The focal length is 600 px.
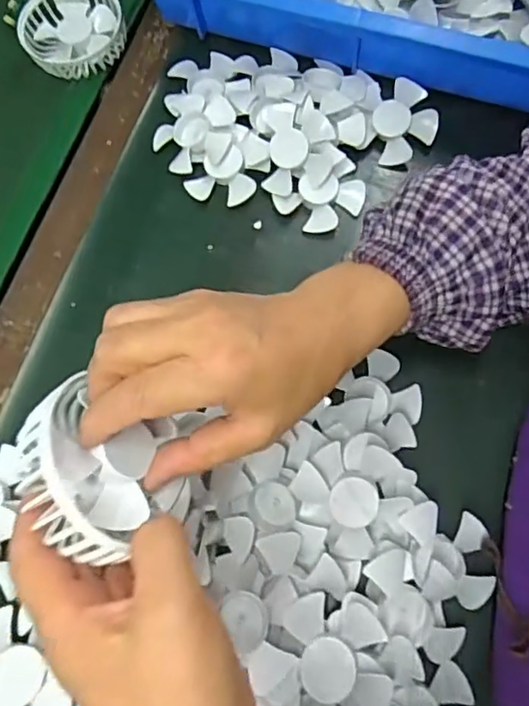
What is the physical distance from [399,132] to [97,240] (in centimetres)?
26.4

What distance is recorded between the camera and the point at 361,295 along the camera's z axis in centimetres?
32.7

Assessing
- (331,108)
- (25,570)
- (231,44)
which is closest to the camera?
(25,570)

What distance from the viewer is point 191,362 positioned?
28.1 centimetres

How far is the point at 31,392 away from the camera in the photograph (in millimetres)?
451

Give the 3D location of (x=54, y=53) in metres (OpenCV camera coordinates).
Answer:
(-0.187, -0.270, 0.505)

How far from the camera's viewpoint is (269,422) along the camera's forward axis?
1.000 ft

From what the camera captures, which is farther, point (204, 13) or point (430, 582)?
point (204, 13)

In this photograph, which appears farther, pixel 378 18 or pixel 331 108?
pixel 331 108

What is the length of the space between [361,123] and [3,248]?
1.173ft

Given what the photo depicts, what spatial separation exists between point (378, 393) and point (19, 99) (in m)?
0.417

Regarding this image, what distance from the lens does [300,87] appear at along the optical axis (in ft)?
1.524

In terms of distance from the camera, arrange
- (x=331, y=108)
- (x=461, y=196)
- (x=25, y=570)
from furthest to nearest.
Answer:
1. (x=331, y=108)
2. (x=461, y=196)
3. (x=25, y=570)

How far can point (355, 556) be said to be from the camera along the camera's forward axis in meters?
0.409

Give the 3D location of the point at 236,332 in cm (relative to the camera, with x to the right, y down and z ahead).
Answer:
(-1.2, -1.3, 28.7)

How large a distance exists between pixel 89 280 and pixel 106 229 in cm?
4.4

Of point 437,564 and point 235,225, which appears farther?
point 235,225

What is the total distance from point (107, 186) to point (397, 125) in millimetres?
246

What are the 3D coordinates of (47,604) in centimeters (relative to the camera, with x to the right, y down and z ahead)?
(-8.7, 9.8, 27.2)

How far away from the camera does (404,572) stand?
1.303 ft

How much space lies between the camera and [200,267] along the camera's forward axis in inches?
18.59

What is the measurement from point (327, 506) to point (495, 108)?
34.8 centimetres

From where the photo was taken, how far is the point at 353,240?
0.459 metres
